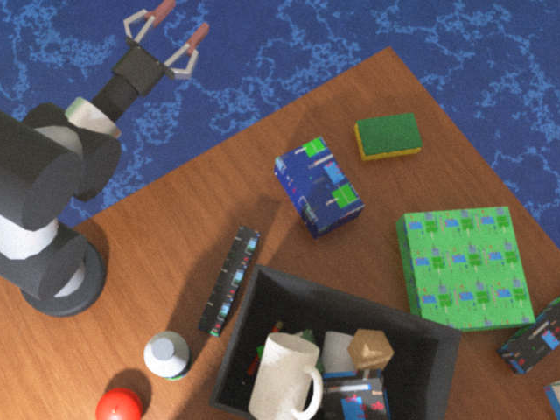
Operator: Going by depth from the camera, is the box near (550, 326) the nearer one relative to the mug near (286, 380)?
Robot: no
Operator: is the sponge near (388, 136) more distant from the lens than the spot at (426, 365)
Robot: yes
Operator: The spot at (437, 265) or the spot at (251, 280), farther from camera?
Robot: the spot at (437, 265)
